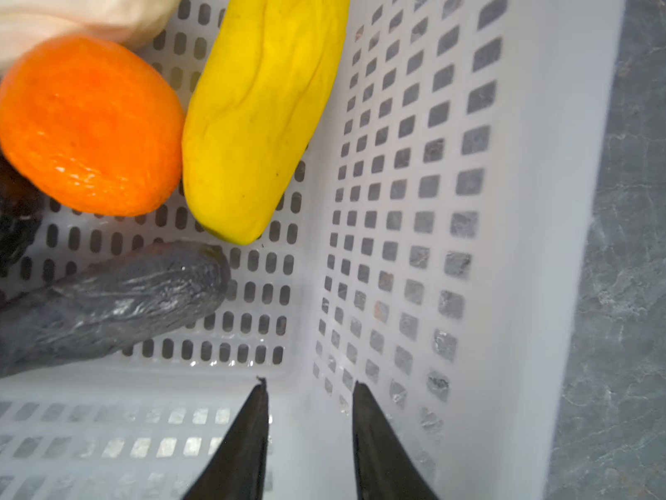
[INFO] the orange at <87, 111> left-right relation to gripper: left
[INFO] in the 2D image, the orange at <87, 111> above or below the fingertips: above
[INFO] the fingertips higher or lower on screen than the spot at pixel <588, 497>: higher
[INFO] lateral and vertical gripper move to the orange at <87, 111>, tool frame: left: 75 mm / up: 81 mm
